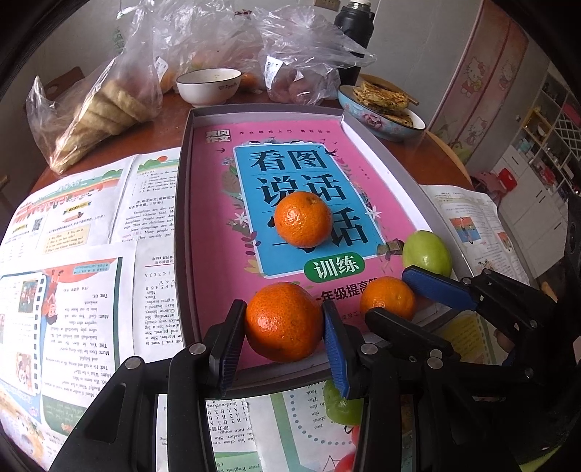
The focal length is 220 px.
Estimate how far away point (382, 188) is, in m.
0.23
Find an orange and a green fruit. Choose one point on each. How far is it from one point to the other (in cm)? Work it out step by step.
Orange: at (283, 317), depth ≈ 9.9 cm
Green fruit: at (426, 251), depth ≈ 14.8 cm
Difference in the image plane ≈ 11.3 cm
Depth difference = 14.8 − 9.9 = 4.9 cm
Distance = √(difference in the image plane² + depth difference²) = √(11.3² + 4.9²) = 12.3 cm
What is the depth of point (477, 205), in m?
0.30
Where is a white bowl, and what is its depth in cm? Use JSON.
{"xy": [202, 87], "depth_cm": 26.0}
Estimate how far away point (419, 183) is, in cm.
28.5
